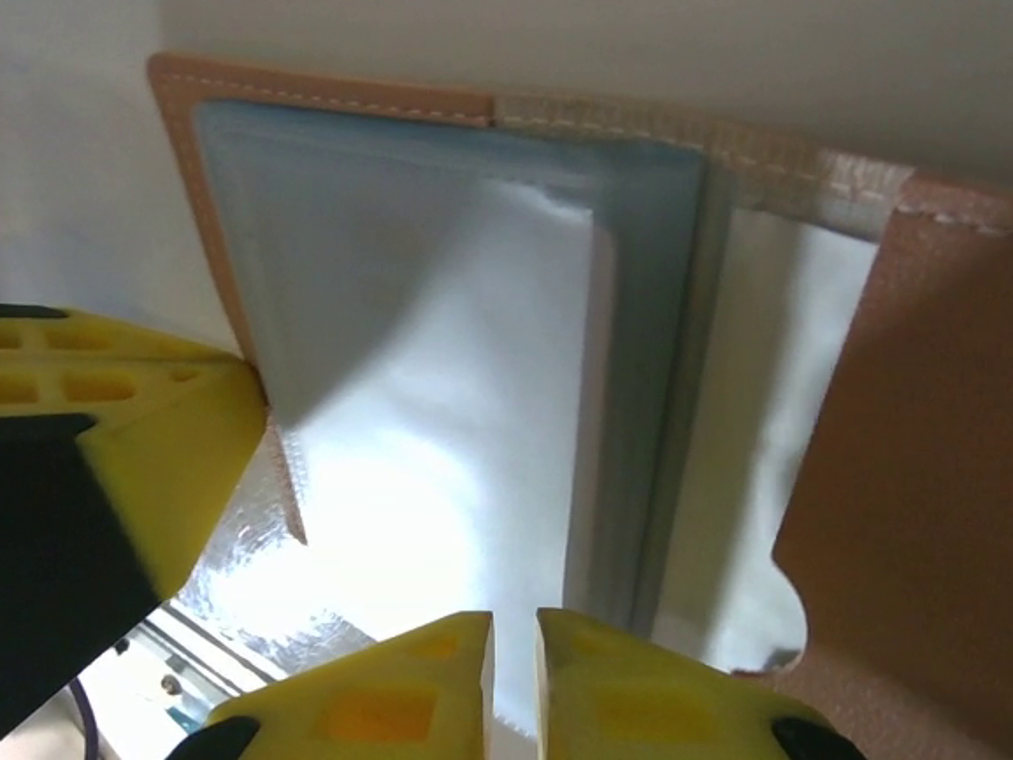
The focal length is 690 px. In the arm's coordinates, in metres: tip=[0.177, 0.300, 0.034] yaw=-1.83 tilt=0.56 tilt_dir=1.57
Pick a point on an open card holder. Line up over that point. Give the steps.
Open card holder: at (948, 469)
Where the gripper would land: (542, 607)
Error right in the picture ≈ 0.039 m
Error up in the picture ≈ 0.036 m
Picture right, in the arm's axes = (cos(yaw), sin(yaw)) = (cos(-1.83), sin(-1.83)) = (-0.256, -0.967)
Picture up, in the arm's axes = (-sin(yaw), cos(yaw)) = (0.967, -0.256)
Move = error right × picture right + error up × picture up = 0.039 × (-0.256, -0.967) + 0.036 × (0.967, -0.256) = (0.025, -0.047) m
Goal = tip + move = (0.177, 0.300) + (0.025, -0.047) = (0.202, 0.253) m
Distance to move = √(0.025² + (-0.047)²) = 0.053 m
Lined up before moving (within 0.02 m)? 0.053 ≥ 0.02, so no
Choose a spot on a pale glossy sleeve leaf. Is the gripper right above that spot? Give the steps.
Pale glossy sleeve leaf: at (457, 364)
Where the gripper would land: (542, 607)
Error right in the picture ≈ -0.014 m
Error up in the picture ≈ 0.036 m
Picture right, in the arm's axes = (cos(yaw), sin(yaw)) = (cos(-1.83), sin(-1.83)) = (-0.256, -0.967)
Picture up, in the arm's axes = (-sin(yaw), cos(yaw)) = (0.967, -0.256)
Move = error right × picture right + error up × picture up = -0.014 × (-0.256, -0.967) + 0.036 × (0.967, -0.256) = (0.038, 0.004) m
Goal = tip + move = (0.177, 0.300) + (0.038, 0.004) = (0.215, 0.304) m
Distance to move = √(0.038² + 0.004²) = 0.038 m
Lined up (within 0.02 m)? 0.038 ≥ 0.02, so no
